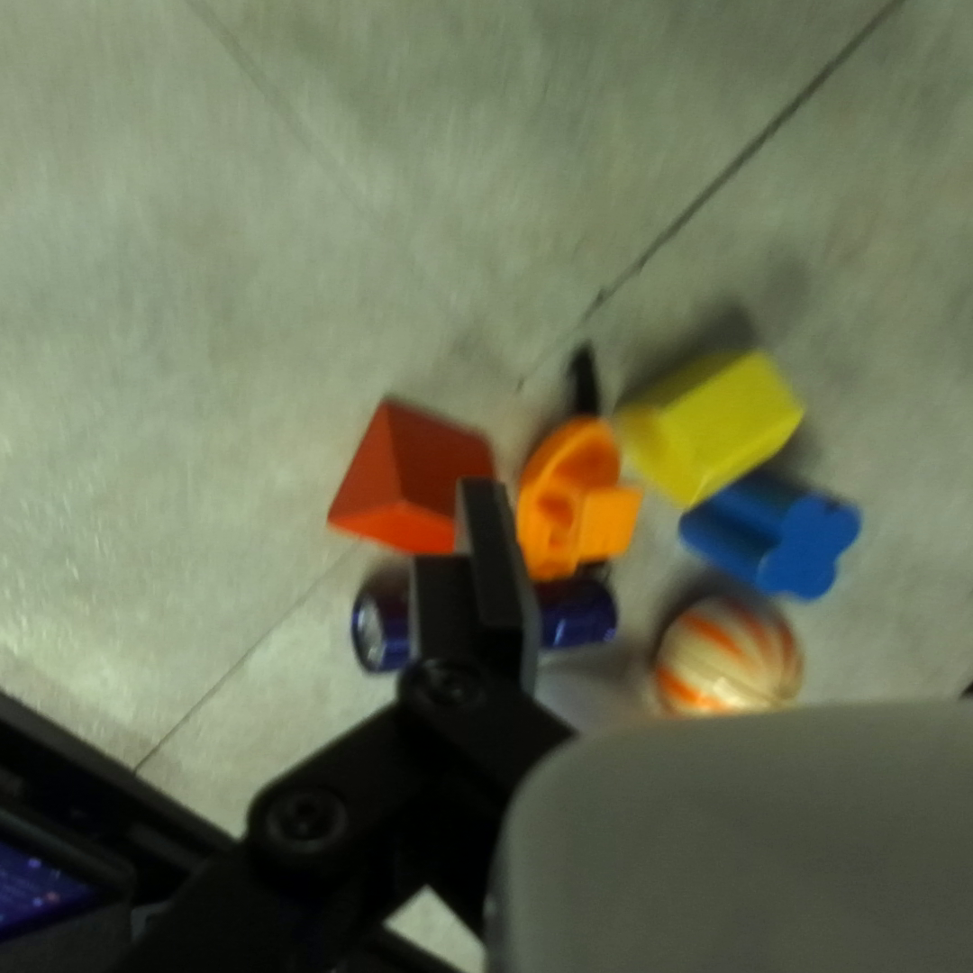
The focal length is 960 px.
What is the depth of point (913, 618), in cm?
42.3
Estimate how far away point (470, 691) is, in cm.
10.6
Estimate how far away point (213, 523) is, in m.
0.279
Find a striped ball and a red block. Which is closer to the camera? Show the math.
Striped ball: pixel (729, 657), depth ≈ 33.1 cm
Red block: pixel (402, 471), depth ≈ 26.6 cm
Compare the depths: 26.6 < 33.1
Answer: red block
